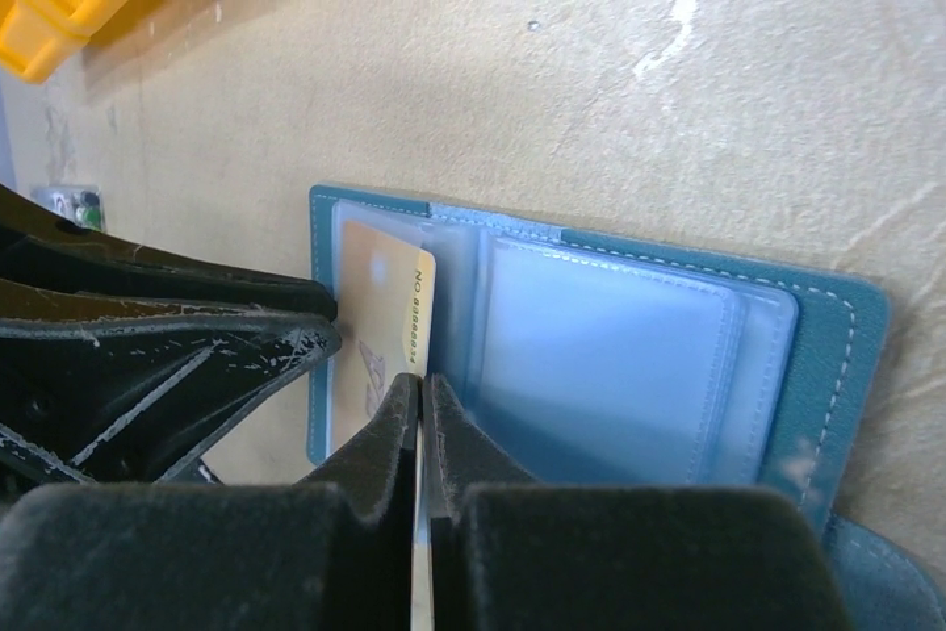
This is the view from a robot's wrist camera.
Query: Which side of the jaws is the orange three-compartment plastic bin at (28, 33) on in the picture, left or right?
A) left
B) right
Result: A
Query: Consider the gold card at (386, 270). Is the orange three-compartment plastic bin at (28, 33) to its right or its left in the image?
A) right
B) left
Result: B
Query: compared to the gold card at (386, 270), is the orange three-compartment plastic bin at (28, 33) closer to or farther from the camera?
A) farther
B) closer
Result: A
